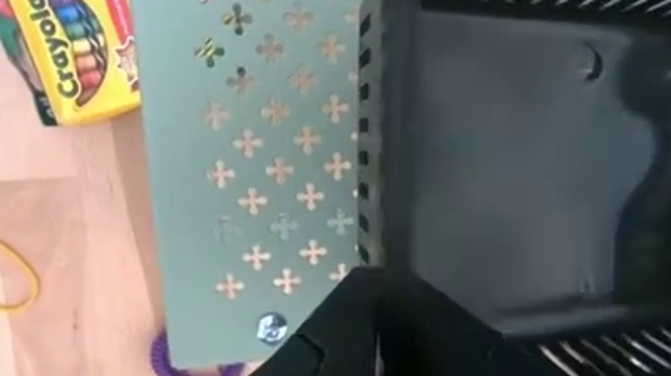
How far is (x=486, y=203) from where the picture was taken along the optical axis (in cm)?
18.0

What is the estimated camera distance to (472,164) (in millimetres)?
178

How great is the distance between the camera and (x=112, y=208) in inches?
11.51

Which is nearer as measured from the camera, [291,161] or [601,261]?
[291,161]

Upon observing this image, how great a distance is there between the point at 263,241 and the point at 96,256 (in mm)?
184

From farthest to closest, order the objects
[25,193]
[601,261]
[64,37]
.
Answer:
[25,193] → [64,37] → [601,261]

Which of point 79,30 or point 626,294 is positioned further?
point 79,30

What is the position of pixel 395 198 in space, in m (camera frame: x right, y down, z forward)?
(0.010, 0.002, 0.091)

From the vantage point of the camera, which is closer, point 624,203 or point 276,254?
point 276,254

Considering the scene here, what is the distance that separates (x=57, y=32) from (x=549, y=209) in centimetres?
22.7

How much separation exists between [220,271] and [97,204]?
6.74 inches

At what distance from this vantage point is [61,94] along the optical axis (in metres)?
0.254

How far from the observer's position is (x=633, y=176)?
0.202 metres

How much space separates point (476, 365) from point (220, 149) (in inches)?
3.86

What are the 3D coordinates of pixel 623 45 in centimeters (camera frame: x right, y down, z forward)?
(10.3, -5.1, 19.3)

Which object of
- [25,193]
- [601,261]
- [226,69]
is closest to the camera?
[226,69]

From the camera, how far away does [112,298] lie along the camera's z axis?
300 millimetres

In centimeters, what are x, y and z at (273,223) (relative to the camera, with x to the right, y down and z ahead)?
(-1.7, 1.0, 15.0)

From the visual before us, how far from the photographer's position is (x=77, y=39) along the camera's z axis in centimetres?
25.1

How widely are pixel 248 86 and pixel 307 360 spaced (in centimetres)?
9.2

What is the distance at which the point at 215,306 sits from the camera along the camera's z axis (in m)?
0.151

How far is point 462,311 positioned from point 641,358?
13.9cm

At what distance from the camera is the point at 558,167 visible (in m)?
0.191
